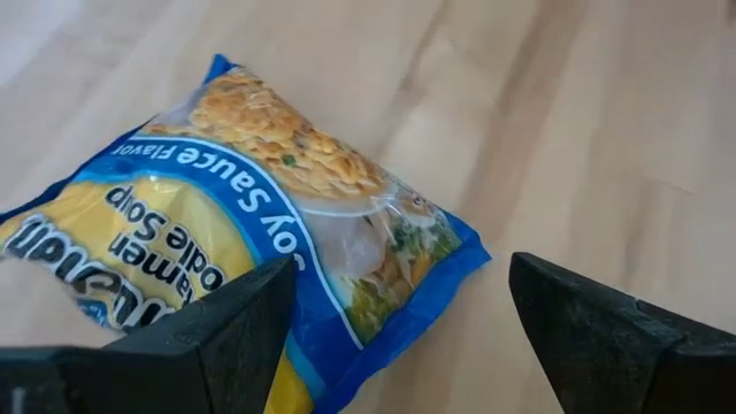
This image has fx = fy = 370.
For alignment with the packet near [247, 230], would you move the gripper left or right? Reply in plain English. Measured against the claw, the packet near [247, 230] lies left.
